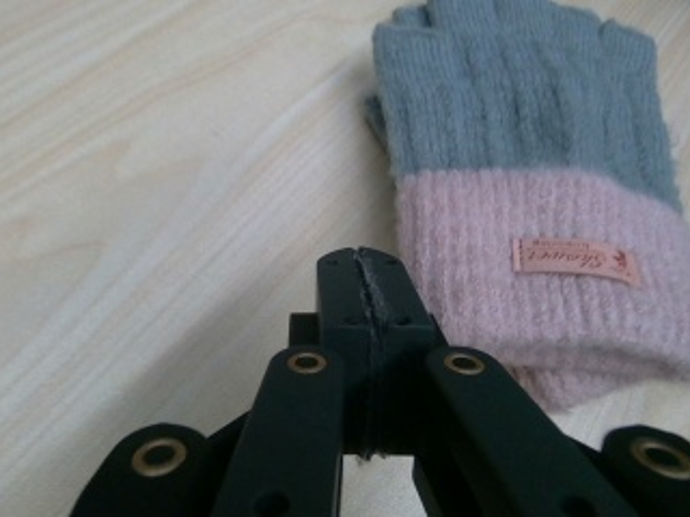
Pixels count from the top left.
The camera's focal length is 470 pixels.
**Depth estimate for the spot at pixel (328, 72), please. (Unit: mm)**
Estimated at 178 mm.

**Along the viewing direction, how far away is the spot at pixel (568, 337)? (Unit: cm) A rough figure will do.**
13 cm or so.

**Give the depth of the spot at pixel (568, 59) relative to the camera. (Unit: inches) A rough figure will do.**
About 7 in from the camera.

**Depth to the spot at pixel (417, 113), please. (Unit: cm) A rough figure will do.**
About 16 cm from the camera.

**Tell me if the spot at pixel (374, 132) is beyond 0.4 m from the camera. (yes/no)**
No.

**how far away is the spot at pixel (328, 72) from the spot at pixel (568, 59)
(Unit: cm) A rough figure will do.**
Close to 9 cm.

